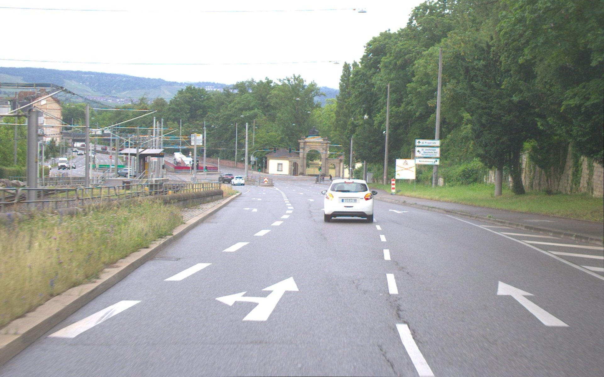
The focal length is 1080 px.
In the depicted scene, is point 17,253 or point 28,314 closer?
point 28,314

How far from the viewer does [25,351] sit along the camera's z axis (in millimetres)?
9189

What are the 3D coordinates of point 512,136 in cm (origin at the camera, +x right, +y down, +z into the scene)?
(1054, -238, 5333)

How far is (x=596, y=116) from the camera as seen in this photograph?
1509 inches

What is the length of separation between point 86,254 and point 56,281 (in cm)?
216

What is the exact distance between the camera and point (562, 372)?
8.77 metres

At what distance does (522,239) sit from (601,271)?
1033cm

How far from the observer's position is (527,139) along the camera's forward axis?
53817 mm

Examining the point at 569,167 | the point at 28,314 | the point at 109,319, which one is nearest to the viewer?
the point at 28,314

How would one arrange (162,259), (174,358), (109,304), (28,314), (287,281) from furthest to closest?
(162,259) → (287,281) → (109,304) → (28,314) → (174,358)

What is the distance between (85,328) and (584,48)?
29.9m

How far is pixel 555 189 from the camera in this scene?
2320 inches

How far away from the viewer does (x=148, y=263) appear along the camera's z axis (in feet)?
58.9

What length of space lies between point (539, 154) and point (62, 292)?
52135 mm

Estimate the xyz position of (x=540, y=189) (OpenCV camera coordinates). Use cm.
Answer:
(1379, 26, 6169)

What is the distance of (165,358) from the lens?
362 inches

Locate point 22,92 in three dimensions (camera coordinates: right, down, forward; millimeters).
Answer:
(-11605, -3842, 45033)

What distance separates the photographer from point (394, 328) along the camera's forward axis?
11.3m

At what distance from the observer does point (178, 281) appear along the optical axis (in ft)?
53.5

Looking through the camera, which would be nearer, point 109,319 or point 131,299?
point 109,319

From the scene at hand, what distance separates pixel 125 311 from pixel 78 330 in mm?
1445

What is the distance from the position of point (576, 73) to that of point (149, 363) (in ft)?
108
